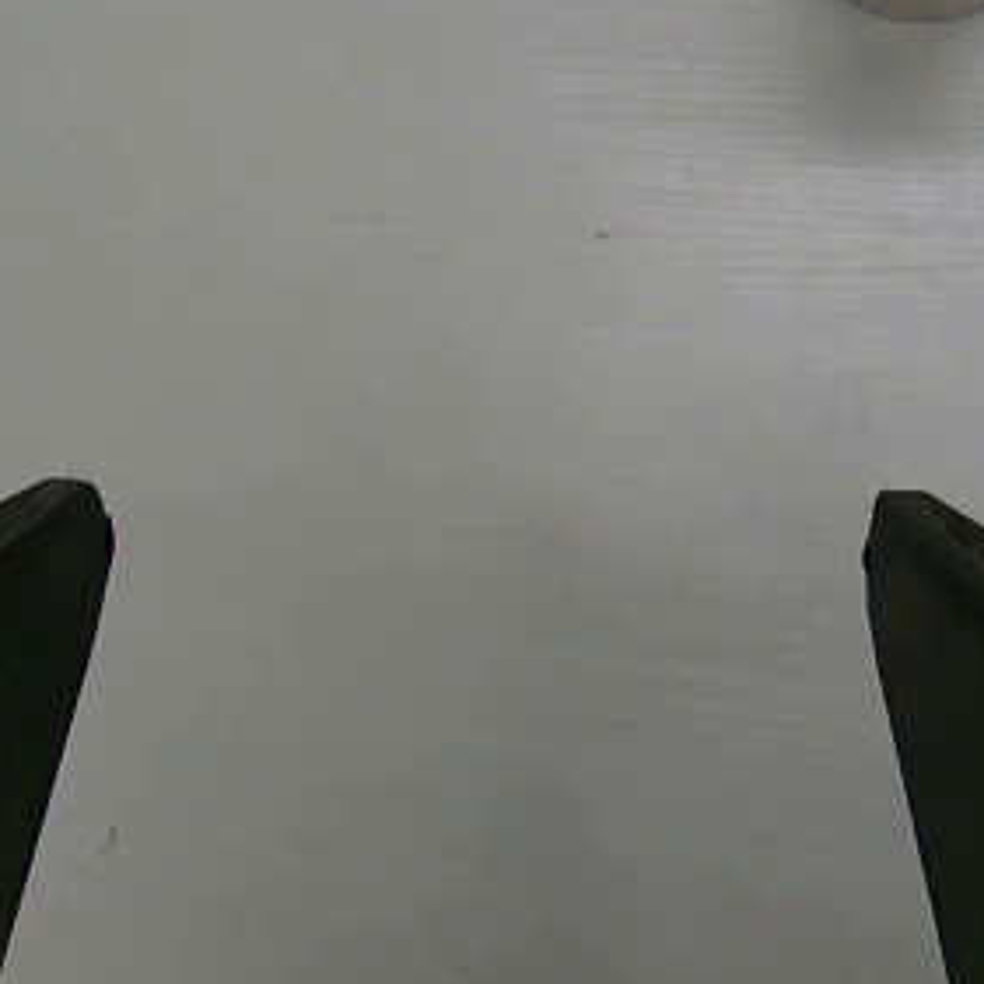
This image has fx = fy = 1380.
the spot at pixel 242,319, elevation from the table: 0mm
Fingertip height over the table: 177mm
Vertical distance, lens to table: 324mm
